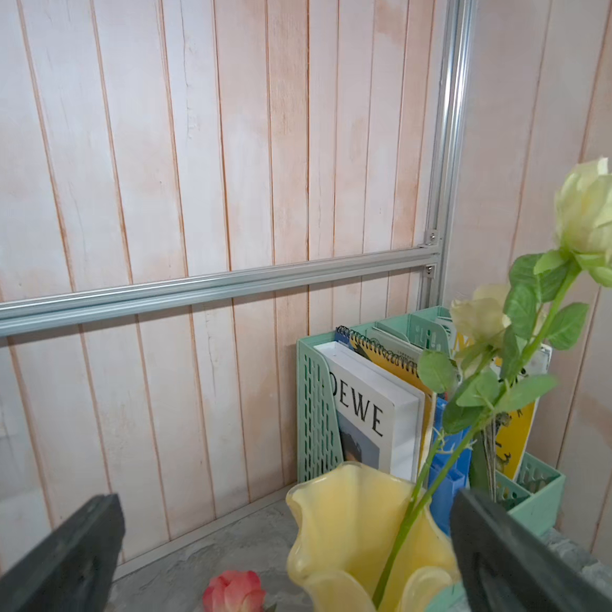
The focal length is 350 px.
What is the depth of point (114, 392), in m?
0.483
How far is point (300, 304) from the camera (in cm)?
60.1
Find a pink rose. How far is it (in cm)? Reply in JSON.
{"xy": [233, 593], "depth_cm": 41.6}
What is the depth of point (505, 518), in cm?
7.9
